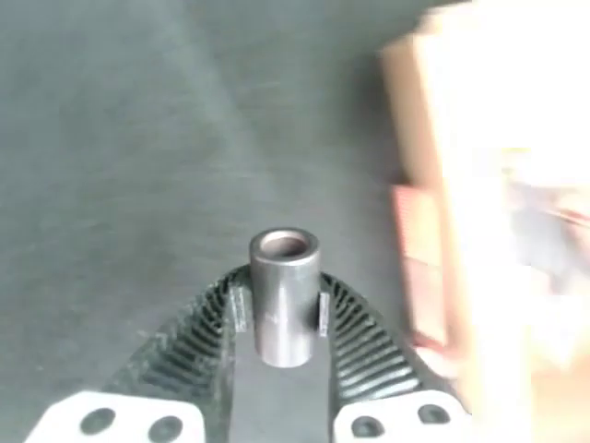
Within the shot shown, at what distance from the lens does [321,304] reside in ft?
0.40

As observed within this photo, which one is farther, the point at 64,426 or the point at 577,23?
the point at 577,23

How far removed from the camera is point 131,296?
0.558 feet

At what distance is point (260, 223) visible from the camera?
171 mm

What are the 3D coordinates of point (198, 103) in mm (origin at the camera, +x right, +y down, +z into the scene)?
(-34, -41, 155)

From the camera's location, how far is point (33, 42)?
141 mm

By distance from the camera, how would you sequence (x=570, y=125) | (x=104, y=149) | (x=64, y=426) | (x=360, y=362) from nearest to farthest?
(x=64, y=426)
(x=360, y=362)
(x=104, y=149)
(x=570, y=125)

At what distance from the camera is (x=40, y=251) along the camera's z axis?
16.0 cm

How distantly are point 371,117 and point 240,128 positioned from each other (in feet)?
0.17

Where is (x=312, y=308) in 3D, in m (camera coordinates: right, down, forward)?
(0.006, 0.027, 0.121)

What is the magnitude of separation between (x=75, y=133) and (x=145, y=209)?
36 millimetres

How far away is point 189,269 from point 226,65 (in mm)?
81

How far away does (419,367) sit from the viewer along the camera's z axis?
3.72 inches

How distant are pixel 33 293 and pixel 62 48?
0.09 metres

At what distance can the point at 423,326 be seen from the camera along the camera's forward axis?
0.661 feet

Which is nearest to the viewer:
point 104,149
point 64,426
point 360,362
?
point 64,426

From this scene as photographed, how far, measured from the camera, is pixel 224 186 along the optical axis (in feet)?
0.54

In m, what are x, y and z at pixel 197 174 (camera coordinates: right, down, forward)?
(-0.036, -0.016, 0.162)

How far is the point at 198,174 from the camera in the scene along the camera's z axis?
162mm

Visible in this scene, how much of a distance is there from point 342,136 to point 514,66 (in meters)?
0.08

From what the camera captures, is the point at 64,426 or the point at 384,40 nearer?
the point at 64,426

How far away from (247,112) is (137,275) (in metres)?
0.08
